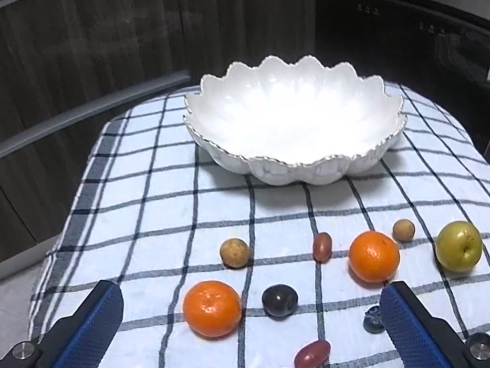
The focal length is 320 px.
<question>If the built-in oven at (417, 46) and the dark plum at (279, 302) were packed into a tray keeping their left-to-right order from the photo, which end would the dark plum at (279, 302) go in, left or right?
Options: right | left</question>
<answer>left</answer>
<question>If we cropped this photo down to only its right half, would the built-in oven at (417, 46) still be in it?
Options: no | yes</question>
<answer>yes</answer>
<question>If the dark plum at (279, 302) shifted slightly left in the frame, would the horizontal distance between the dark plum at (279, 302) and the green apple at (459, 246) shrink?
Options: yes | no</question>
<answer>no</answer>
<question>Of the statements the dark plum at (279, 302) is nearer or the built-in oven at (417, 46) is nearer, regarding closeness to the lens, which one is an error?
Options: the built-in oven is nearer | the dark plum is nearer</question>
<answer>the built-in oven is nearer</answer>
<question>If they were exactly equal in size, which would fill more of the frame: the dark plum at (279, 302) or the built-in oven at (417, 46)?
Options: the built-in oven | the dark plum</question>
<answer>the dark plum</answer>
